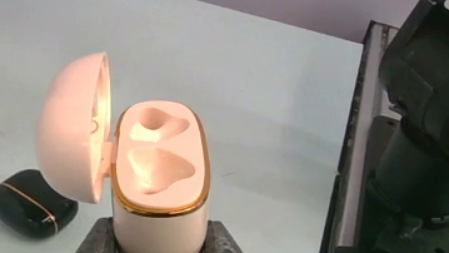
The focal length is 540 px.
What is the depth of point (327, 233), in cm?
39.0
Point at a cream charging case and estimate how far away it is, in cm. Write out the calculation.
Location: (150, 157)
Edge pixels: (58, 76), (203, 240)
Span in pixels = √((203 − 58)² + (240 − 76)²) = 219 px
Actual span ≈ 5.1 cm
Distance = focal length × actual span ÷ span in pixels = 540 × 5.1 ÷ 219 = 12.6 cm
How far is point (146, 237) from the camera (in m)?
0.117
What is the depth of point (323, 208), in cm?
40.3
